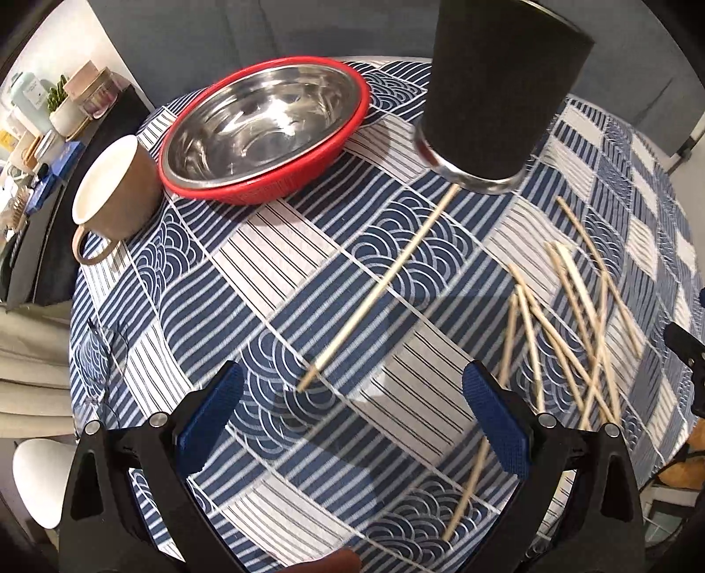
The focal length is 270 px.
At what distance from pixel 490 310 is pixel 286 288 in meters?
0.147

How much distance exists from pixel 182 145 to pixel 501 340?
301 mm

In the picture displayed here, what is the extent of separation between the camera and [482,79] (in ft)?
0.383

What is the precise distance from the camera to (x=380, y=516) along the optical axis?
0.137 m

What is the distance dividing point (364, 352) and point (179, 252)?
6.83 inches

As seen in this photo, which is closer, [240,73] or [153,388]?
[153,388]

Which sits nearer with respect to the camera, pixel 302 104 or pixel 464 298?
pixel 464 298

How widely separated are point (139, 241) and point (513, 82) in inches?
13.25

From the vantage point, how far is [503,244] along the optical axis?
18.9cm

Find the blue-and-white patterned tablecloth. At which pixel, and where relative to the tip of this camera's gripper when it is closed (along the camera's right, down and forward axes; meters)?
(273,264), offset (-0.057, -0.052, 0.063)

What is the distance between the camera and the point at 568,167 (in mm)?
214

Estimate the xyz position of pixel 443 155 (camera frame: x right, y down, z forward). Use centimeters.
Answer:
(7.7, -11.0, 20.0)

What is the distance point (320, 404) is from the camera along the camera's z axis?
164 mm

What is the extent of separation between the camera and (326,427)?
0.159 metres

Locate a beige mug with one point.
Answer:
(115, 194)

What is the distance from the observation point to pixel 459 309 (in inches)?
6.98

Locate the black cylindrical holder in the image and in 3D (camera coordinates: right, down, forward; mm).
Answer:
(502, 88), at (94, -123, 114)

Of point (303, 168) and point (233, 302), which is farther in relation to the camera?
point (233, 302)

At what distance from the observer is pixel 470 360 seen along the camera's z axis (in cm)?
16.7

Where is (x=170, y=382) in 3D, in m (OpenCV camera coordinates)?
(-0.142, 0.075, 0.169)

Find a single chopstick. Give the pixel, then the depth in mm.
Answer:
[378,287], 184 mm

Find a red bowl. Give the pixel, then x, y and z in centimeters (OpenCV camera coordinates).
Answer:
[264, 128], at (-8.2, -14.8, 21.3)
